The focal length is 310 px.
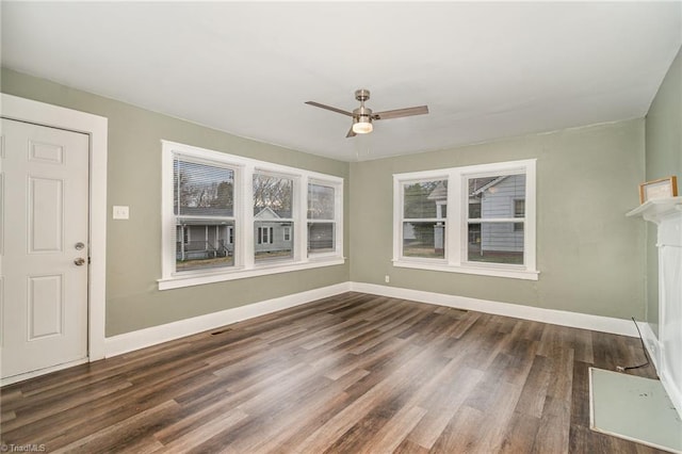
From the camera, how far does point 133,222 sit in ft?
11.0

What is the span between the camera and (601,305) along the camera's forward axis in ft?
13.0

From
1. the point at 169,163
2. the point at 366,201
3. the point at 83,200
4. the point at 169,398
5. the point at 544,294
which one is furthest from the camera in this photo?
the point at 366,201

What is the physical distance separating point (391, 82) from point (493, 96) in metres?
1.10

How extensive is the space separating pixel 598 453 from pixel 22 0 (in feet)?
14.1

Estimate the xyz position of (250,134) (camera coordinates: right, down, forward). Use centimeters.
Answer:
(-126, -129, 438)

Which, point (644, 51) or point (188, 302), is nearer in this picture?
point (644, 51)

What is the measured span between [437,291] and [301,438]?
380 centimetres

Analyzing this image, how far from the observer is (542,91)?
299 centimetres

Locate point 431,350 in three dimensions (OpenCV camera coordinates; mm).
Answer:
(966, 1321, 3367)

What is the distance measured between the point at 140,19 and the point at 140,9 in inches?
4.6

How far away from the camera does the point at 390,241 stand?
19.2 feet

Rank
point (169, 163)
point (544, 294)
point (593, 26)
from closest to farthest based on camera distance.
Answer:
1. point (593, 26)
2. point (169, 163)
3. point (544, 294)

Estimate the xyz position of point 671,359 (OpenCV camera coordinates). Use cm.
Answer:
(249, 100, 237)

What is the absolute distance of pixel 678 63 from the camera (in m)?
2.32

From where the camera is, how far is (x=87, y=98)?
303 cm

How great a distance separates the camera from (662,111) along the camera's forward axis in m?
2.88

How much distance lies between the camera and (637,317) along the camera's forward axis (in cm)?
376

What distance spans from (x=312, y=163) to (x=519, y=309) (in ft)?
13.0

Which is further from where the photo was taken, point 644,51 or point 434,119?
point 434,119

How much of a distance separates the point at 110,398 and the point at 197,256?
185 cm

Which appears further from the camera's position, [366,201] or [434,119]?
[366,201]

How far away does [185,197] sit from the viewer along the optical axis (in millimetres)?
3834
